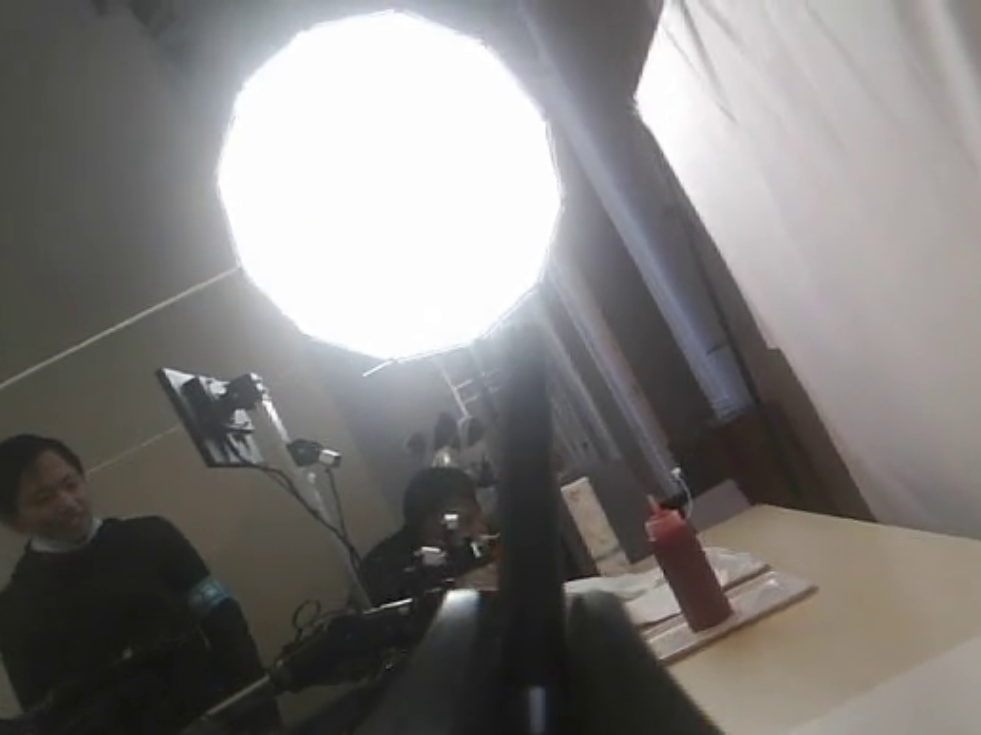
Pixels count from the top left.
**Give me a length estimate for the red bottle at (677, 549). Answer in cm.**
18.1 cm

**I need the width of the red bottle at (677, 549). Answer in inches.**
2.6 in

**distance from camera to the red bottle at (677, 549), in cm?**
136.4 cm

